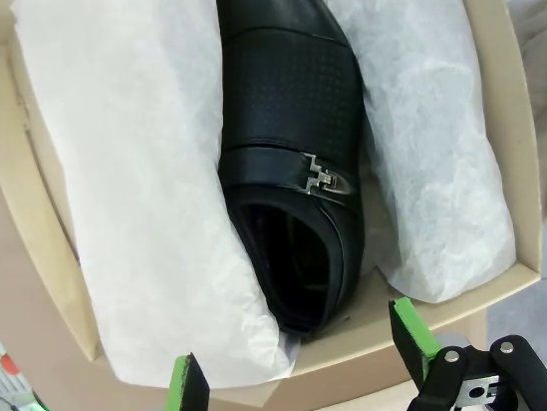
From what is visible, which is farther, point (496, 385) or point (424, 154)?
point (424, 154)

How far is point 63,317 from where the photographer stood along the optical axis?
33.3cm

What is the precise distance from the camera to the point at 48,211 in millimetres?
308

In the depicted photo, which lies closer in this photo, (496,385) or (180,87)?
(496,385)

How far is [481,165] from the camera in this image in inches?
7.92

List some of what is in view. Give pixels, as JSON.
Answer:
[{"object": "buckle", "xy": [322, 179]}]

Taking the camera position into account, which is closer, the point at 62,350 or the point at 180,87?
the point at 180,87

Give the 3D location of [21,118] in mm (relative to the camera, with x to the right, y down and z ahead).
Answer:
(-232, -85, 270)

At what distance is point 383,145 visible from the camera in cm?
21.5

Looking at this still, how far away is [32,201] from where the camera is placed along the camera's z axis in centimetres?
29.0

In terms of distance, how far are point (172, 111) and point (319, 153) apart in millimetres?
85

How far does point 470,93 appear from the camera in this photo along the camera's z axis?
194mm

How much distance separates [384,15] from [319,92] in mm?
64

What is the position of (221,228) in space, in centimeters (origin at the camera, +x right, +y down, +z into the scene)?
(-2.9, 1.3, 19.9)

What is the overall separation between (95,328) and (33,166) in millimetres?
201

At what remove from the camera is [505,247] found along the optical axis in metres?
0.22

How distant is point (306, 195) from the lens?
0.655 feet

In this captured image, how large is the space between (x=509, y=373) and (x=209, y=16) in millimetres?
204
